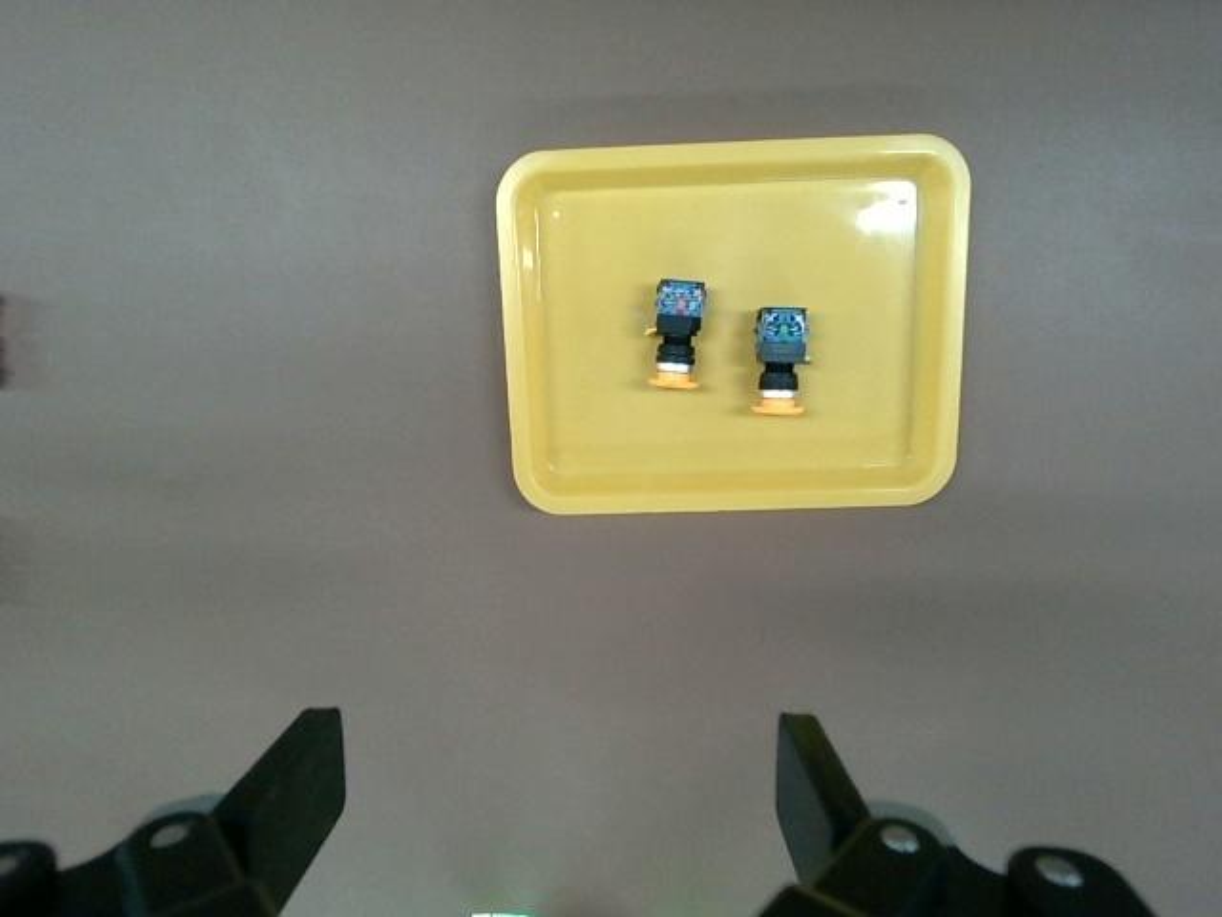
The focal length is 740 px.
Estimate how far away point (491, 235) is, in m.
0.56
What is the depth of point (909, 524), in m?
0.59
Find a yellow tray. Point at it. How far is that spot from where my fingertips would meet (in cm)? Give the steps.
Where the fingertips would meet: at (567, 730), depth ≈ 16.4 cm
Yellow tray: at (846, 228), depth ≈ 54.5 cm
Ahead = object depth − fingertip depth = 54.5 − 16.4 = 38.1 cm
Right of the fingertips ≈ 18.2 cm
Down from the fingertips ≈ -23.2 cm
Distance = √(ahead² + right² + down²) = √(38.1² + 18.2² + (-23.2)²) = 48.2 cm
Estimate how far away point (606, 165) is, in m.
0.52
